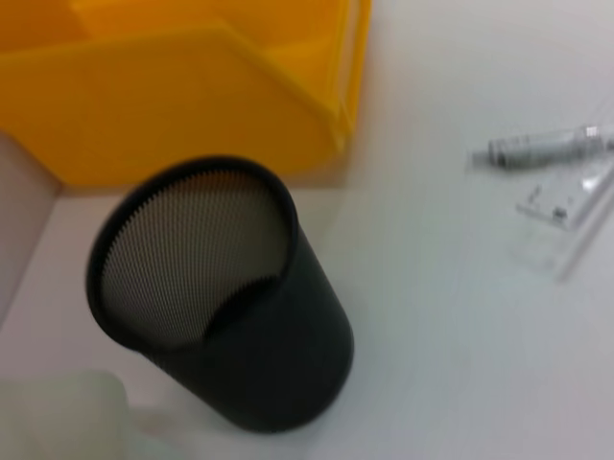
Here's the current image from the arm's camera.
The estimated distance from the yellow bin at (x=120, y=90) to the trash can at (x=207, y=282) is 4.2 inches.
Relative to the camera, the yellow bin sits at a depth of 11.6 inches.
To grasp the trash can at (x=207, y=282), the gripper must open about 3.0 inches.
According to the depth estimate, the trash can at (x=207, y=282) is 11.1 inches from the camera.
